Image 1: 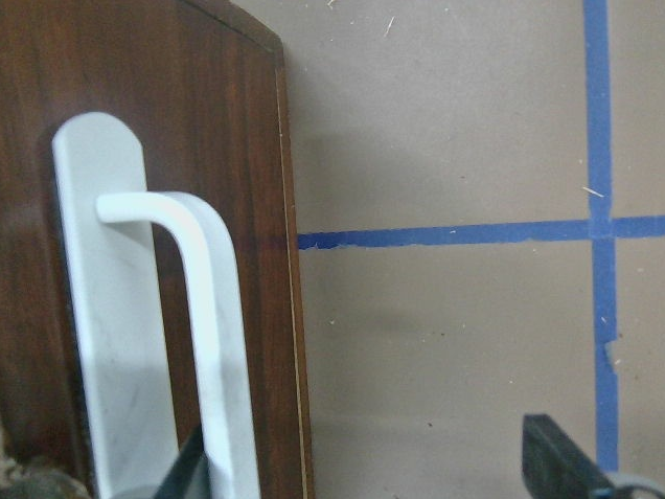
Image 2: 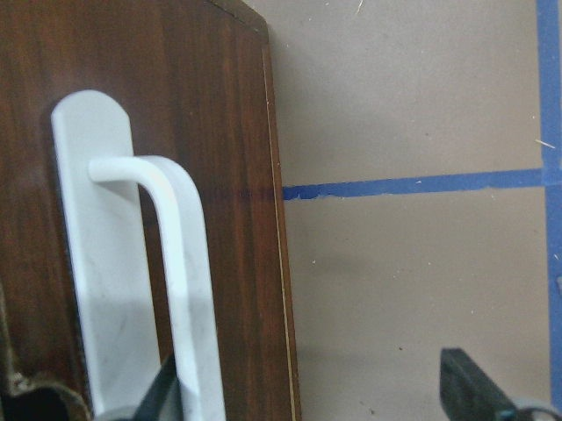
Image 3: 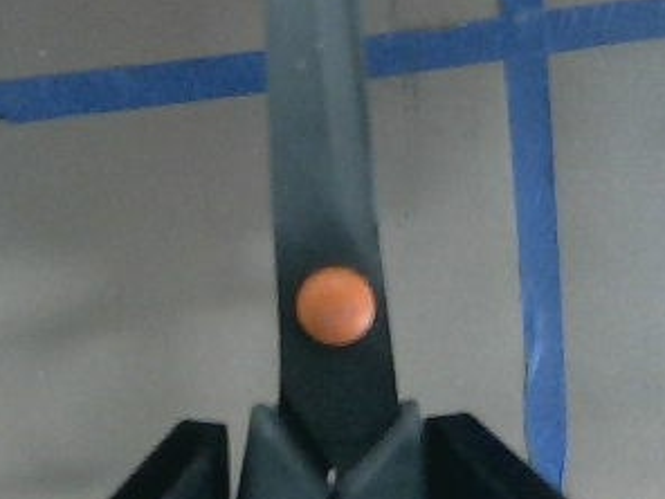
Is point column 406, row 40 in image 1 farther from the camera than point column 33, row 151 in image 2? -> yes
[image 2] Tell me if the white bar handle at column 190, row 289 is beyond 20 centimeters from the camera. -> no
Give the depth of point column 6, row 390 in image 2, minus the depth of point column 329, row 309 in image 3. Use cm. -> -3.6
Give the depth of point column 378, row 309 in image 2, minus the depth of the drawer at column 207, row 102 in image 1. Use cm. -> 6.4
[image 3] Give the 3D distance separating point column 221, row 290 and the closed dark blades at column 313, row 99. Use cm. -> 11.7
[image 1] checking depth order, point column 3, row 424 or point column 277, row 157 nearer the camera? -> point column 3, row 424
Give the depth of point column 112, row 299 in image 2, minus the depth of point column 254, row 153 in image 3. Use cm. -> -11.4
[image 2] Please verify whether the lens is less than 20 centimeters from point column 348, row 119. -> no
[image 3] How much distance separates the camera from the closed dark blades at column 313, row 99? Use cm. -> 14.3
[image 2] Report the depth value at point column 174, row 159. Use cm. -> 17.4
